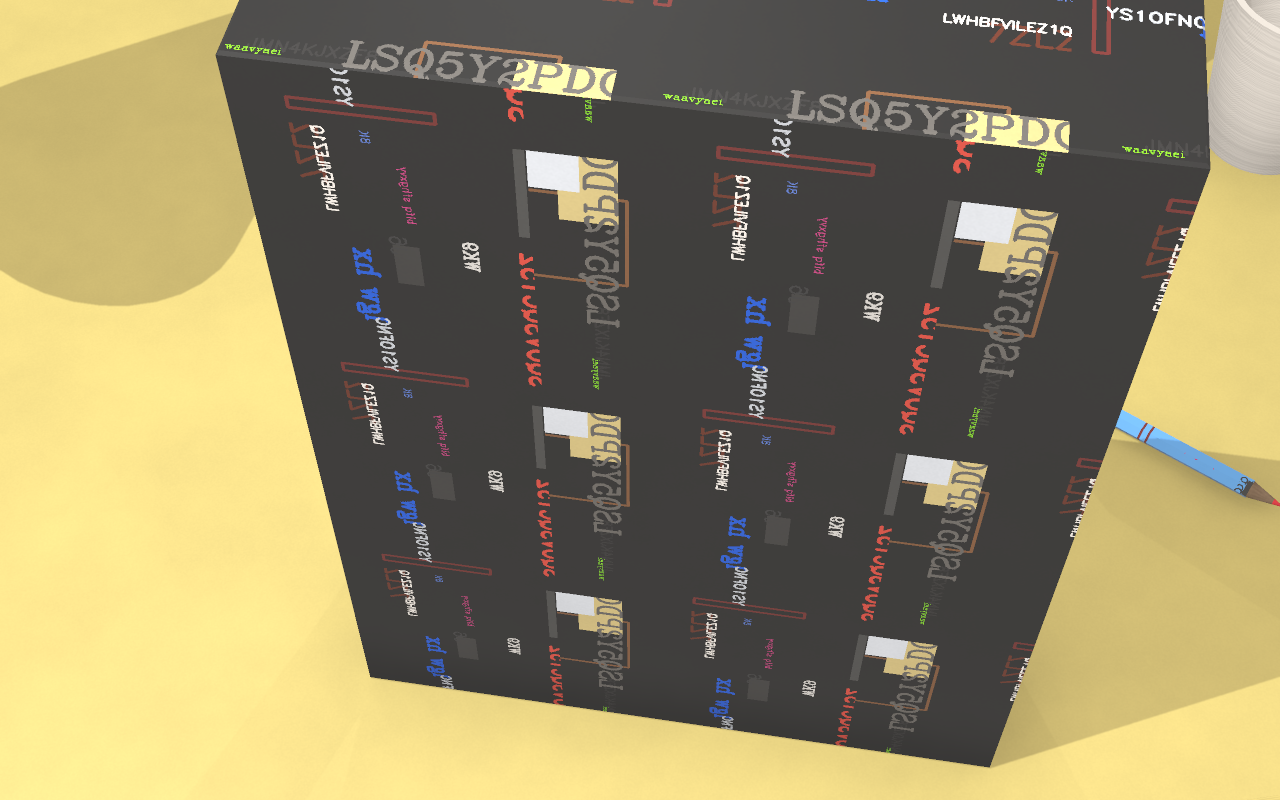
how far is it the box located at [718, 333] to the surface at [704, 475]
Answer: 2.5 inches.
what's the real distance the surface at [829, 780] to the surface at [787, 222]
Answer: 10.2 inches.
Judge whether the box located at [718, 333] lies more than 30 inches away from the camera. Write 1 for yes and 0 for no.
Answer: 0
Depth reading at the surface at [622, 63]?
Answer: 15.4 inches.
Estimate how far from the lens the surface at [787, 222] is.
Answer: 16.1 inches.
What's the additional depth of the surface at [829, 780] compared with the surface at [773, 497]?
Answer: 4.2 inches.
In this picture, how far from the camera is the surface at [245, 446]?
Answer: 27.0 inches.
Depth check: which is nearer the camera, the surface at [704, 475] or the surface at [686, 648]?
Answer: The surface at [704, 475].
